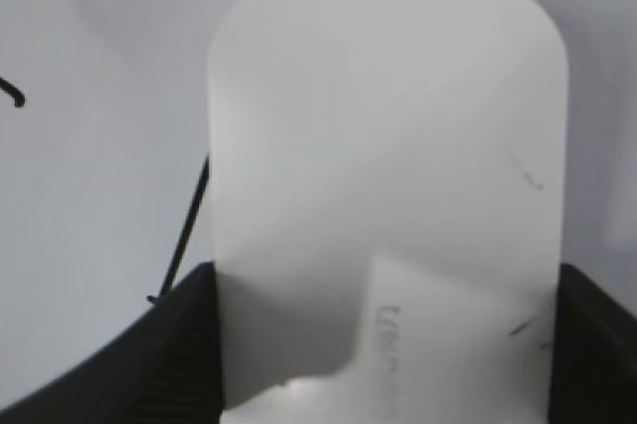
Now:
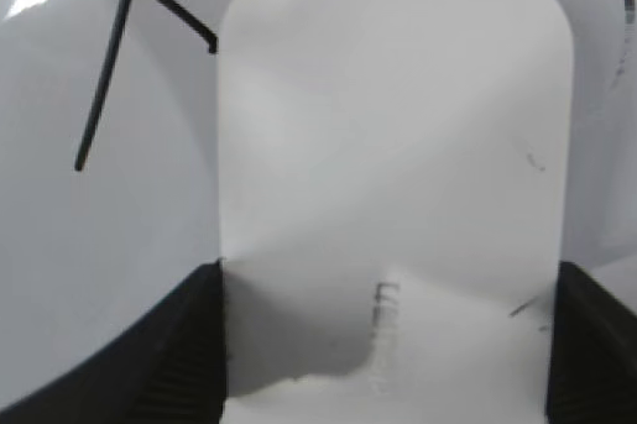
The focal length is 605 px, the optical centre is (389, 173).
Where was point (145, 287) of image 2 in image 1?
[34, 320]
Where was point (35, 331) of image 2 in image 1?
out of view
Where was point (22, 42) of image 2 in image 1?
out of view
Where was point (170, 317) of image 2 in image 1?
on the gripper
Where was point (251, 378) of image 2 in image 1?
moved
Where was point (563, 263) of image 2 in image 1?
on the gripper
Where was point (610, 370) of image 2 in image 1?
on the gripper
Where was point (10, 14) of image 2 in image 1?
out of view
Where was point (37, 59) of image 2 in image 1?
out of view
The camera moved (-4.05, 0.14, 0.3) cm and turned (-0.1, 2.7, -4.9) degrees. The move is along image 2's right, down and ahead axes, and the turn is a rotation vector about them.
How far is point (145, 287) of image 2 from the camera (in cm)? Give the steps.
Match in image 1: (34, 320)
Lens distortion: small
Corrected for the turn = (34, 320) rotated by (0.1, -2.7, 4.9) degrees = (-17, 290)
Shift in x = -17 - 145 = -162 px
Pixels from centre = -17 - 389 = -406 px
Depth = (focal length · move right - pixels from centre · move ahead) / shift = (605 · (-4.05) - (-406) · 0.3) / (-162) = (-2450.25 - (-121.8)) / (-162) = -2328.45 / (-162) = 14.4 cm
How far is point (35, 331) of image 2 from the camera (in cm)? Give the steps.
Match in image 1: out of view, so can't triangulate
Depth by eye ≈ 15.2 cm
